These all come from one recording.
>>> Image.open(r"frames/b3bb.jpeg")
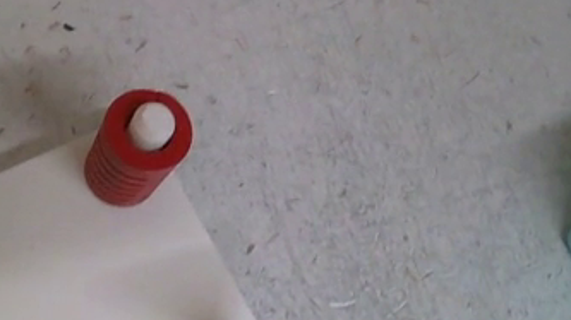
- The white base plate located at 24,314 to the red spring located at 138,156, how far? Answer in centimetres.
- Approximately 7.5 centimeters.
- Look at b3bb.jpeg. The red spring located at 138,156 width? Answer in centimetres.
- 2.8 centimeters
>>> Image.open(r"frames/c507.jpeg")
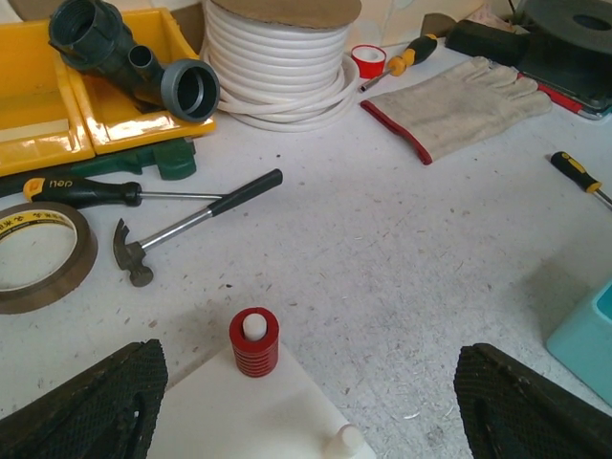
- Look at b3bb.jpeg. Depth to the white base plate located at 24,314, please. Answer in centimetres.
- It's roughly 24.1 centimeters from the lens.
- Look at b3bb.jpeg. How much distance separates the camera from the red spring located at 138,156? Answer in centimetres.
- 21.6 centimeters or so.
